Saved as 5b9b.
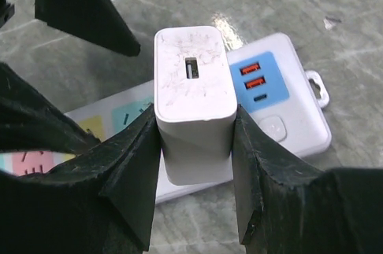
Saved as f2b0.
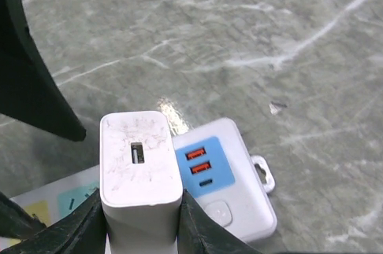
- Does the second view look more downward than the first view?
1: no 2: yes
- 1
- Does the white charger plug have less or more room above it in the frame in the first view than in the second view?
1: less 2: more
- 1
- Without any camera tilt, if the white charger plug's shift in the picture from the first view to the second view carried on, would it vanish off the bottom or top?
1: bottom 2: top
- 1
